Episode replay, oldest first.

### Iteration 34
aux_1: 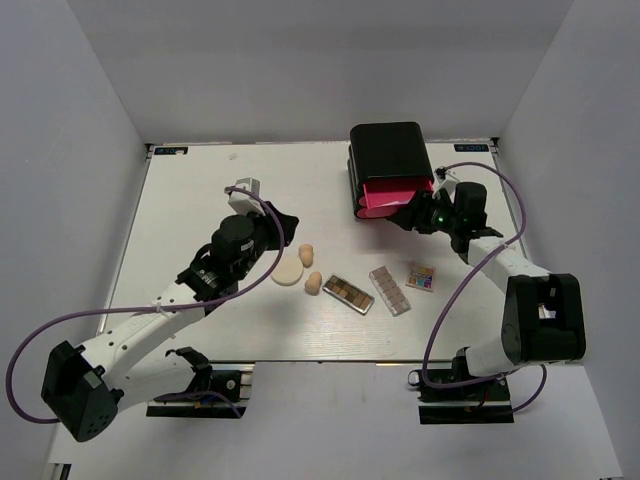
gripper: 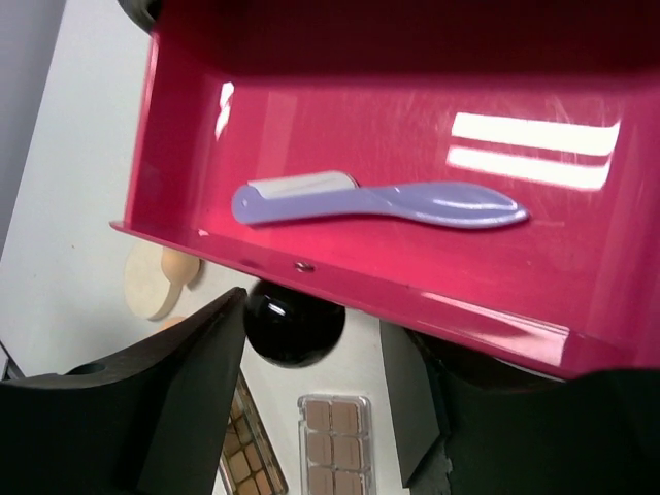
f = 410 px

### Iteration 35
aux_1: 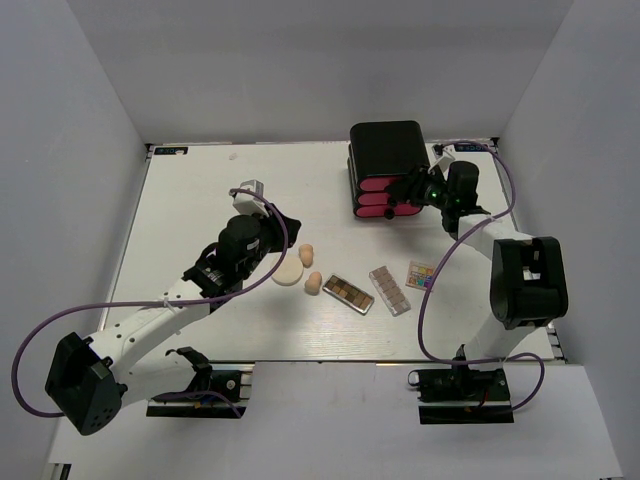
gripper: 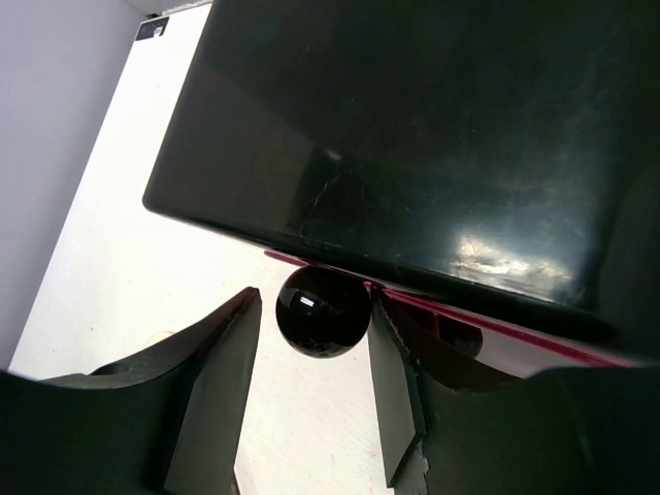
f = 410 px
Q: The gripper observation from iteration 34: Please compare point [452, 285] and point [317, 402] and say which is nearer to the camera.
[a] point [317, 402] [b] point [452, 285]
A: b
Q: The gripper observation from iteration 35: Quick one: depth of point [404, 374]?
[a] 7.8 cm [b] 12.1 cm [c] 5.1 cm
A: a
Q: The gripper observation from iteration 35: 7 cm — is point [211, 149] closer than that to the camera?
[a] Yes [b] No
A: b
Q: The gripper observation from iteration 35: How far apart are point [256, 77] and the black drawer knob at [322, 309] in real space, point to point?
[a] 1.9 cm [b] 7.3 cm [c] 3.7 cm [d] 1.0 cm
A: b
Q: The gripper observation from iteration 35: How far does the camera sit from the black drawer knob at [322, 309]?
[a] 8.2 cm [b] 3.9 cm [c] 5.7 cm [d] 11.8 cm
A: d
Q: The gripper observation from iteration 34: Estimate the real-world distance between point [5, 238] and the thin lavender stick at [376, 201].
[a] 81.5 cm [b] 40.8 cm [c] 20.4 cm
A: a
